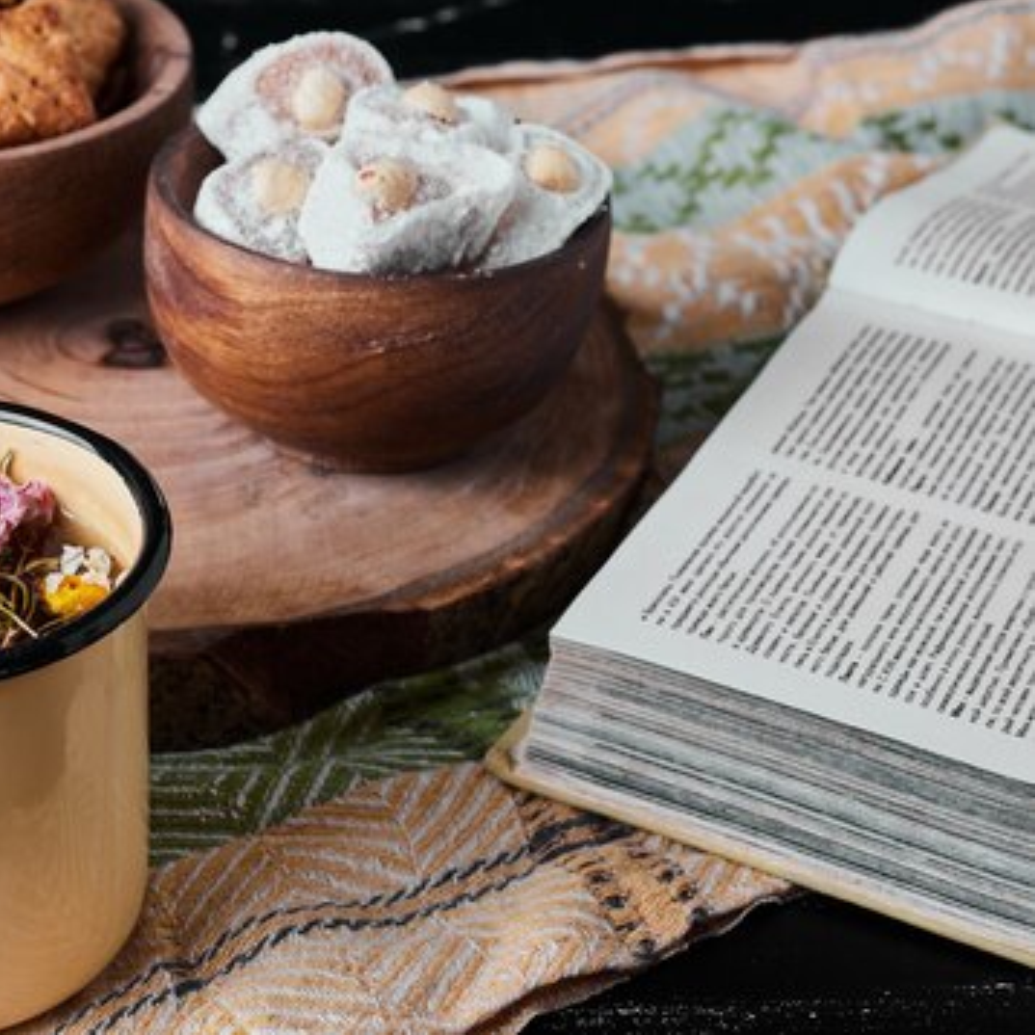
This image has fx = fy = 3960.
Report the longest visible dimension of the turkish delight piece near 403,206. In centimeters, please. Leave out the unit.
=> 4.4
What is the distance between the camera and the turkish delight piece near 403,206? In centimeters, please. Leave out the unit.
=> 81.8
